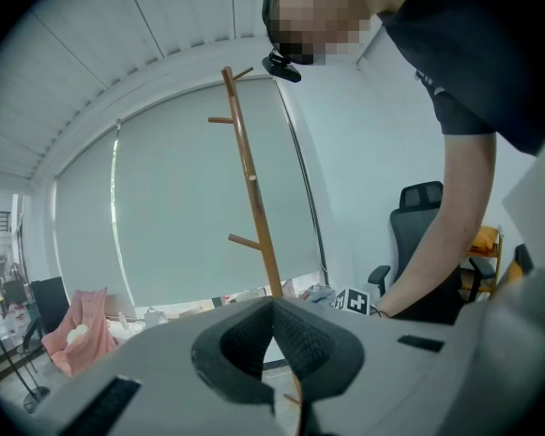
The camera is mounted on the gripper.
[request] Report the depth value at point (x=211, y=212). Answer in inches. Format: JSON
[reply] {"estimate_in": 42.0}
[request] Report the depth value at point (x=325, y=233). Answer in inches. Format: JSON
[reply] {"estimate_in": 42.2}
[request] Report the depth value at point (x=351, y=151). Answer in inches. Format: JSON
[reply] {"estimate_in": 38.1}
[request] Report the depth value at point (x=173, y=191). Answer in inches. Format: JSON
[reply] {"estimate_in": 41.1}
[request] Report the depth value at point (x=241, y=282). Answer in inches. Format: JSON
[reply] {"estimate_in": 42.0}
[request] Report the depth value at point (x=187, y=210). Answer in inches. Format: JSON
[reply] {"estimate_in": 41.3}
